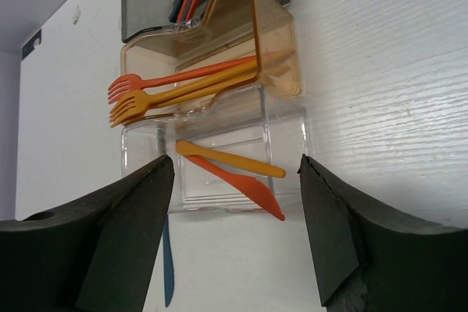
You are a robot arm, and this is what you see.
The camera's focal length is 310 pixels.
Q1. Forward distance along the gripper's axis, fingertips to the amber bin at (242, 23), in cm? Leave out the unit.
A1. 16.6

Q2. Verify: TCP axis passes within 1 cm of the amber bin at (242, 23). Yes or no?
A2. no

